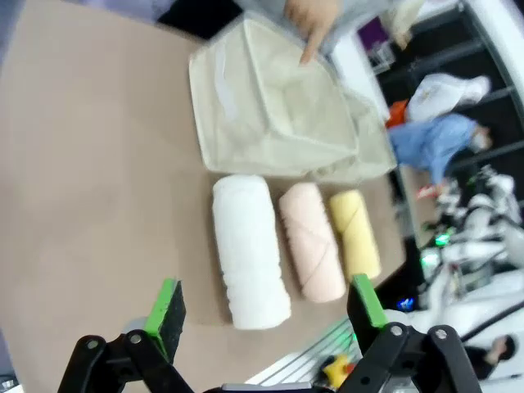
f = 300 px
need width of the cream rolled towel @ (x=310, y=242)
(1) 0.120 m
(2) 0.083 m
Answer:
2
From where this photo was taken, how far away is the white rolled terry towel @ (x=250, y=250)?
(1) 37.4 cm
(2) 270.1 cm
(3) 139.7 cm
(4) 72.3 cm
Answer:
1
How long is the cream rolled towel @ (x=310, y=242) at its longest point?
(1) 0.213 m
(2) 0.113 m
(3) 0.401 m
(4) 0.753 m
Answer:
1
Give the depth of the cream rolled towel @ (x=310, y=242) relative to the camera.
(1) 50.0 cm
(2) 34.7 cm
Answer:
1
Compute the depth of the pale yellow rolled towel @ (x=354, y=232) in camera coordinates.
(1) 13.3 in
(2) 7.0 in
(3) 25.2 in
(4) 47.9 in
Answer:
3
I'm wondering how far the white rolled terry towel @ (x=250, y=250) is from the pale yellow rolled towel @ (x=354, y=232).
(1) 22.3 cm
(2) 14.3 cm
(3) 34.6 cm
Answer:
3
